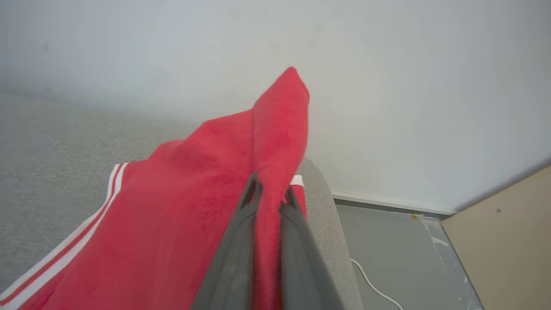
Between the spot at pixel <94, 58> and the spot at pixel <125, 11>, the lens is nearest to the spot at pixel <125, 11>.
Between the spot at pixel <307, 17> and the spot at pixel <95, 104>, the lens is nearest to the spot at pixel <307, 17>.
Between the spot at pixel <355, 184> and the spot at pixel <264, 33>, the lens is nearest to the spot at pixel <264, 33>.
